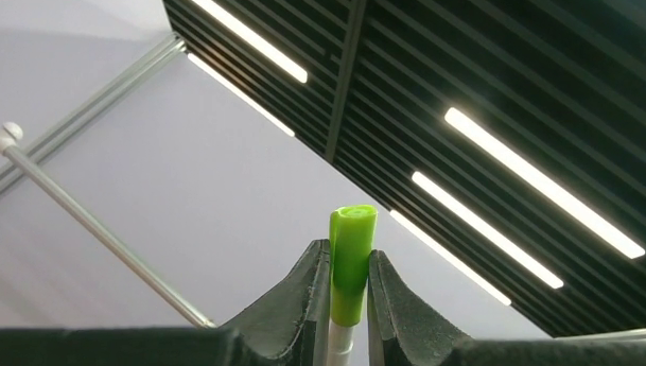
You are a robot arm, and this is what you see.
the surface at (625, 111) depth value (feet): 5.2
true distance the surface at (3, 307) to the surface at (625, 111) (feet): 6.2
farther object (the surface at (75, 254) | the surface at (550, 233)): surface at (550, 233)
